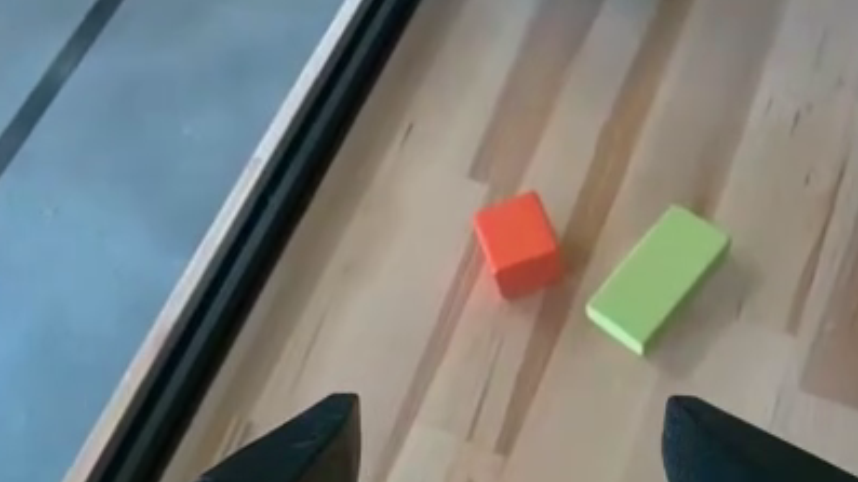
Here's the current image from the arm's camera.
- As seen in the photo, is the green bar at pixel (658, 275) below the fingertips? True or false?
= false
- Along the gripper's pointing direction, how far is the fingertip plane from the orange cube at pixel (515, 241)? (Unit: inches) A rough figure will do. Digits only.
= 7
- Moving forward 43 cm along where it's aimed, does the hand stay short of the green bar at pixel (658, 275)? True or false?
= false
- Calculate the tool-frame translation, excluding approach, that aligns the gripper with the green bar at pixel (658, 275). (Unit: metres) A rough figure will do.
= right 0.07, down 0.03
